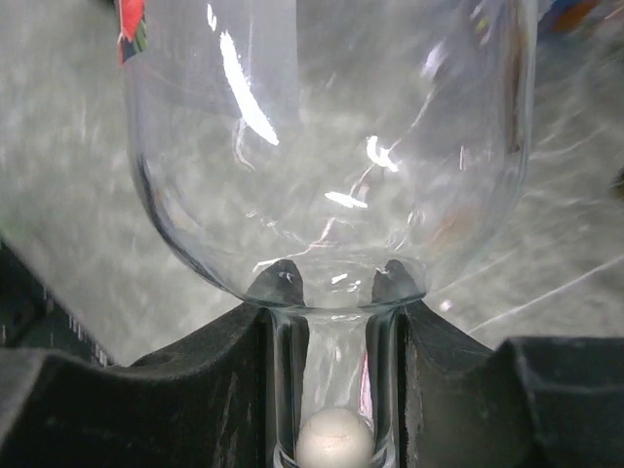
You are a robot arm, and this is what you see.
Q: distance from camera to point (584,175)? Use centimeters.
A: Close to 33 cm.
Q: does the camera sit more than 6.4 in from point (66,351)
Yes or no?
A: yes
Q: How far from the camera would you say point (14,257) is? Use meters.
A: I'd say 0.42 m.
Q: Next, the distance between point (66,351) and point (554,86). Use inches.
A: 19 in or so.
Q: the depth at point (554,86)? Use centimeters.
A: Point (554,86) sits about 35 cm away.
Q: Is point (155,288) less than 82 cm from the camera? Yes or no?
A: yes
